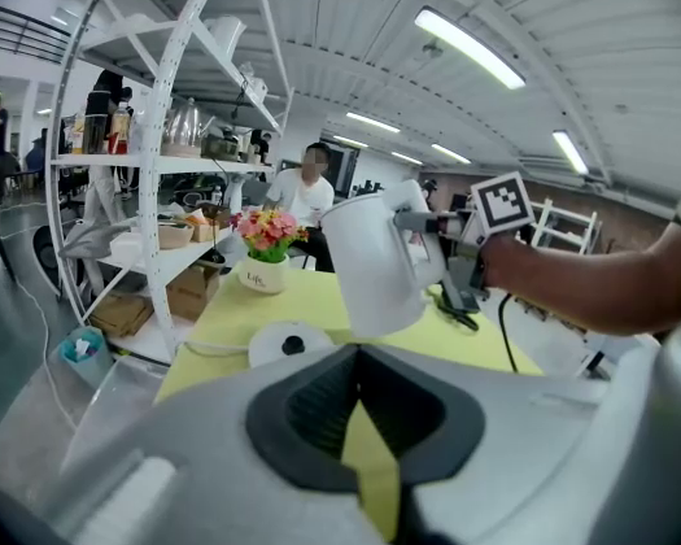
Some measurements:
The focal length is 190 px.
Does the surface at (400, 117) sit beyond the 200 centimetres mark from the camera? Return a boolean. True
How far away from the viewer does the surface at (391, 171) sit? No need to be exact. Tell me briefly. Estimated at 466 centimetres.
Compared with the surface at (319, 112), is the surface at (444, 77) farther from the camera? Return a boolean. False
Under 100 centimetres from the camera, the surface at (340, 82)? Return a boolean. False
